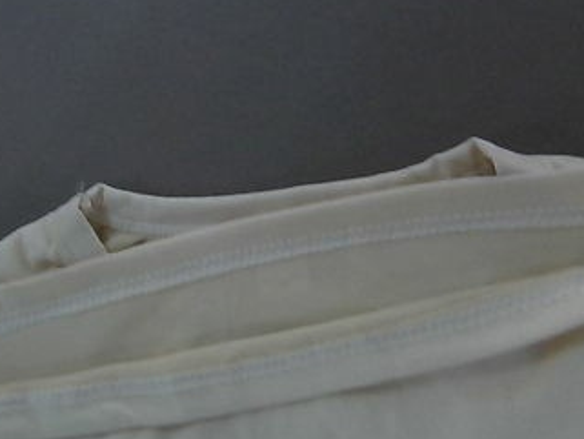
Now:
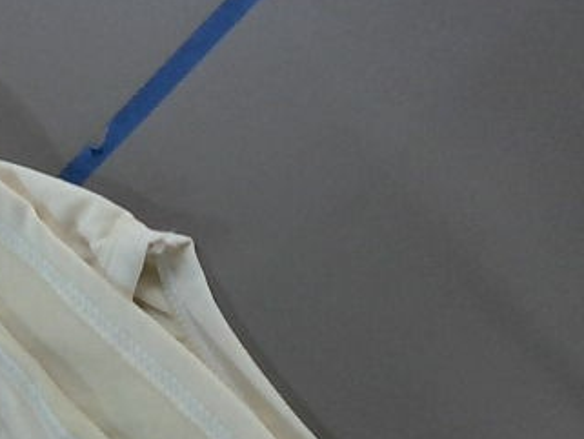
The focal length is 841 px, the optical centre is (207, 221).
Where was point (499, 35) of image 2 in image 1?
[117, 41]
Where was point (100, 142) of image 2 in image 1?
out of view
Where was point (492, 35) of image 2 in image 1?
[112, 42]
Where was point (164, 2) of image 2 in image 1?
out of view
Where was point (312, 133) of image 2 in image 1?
out of view
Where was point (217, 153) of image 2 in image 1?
out of view
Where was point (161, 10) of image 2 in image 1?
out of view
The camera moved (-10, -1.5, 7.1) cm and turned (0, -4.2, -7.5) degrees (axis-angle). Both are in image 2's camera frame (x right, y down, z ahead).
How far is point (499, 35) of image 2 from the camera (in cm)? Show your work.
Same point in image 1: (117, 41)
Lens distortion: small
Corrected for the turn = (117, 41) rotated by (0, 4.2, 7.5) degrees = (203, 36)
Shift in x = 203 - 499 = -296 px
Pixels from centre = 203 - 207 = -4 px
Depth = (focal length · move right - pixels from centre · move ahead) / shift = (841 · (-10) - (-4) · 7.1) / (-296) = (-8410 - (-28.4)) / (-296) = -8381.6 / (-296) = 28.3 cm
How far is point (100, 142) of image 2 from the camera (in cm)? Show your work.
Same point in image 1: out of view, so can't triangulate
Estimated depth ≈ 32.4 cm
